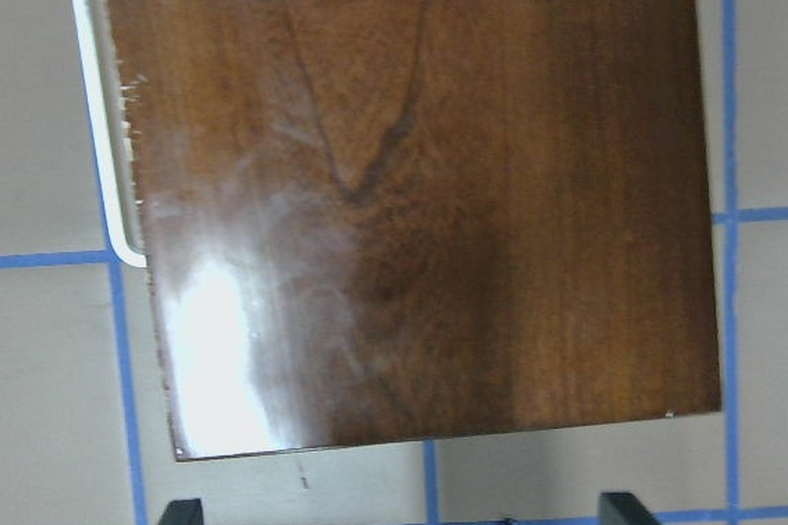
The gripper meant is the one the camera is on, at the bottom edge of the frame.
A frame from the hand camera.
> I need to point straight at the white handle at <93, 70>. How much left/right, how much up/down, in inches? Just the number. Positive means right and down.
[-6.0, -5.8]
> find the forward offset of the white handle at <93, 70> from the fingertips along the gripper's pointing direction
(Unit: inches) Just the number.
8.2
